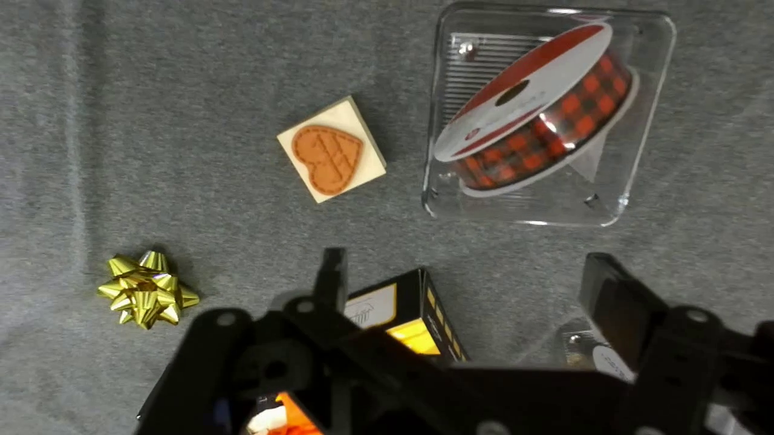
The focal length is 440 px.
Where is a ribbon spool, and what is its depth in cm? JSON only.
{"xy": [526, 109], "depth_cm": 18.7}
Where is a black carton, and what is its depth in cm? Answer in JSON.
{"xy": [411, 307], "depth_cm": 28.9}
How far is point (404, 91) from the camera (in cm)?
27.6
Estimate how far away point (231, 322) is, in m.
0.106
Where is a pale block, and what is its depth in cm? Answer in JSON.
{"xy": [367, 163], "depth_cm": 27.9}
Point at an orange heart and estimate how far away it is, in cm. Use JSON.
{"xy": [326, 156], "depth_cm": 27.3}
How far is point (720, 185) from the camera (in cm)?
29.7
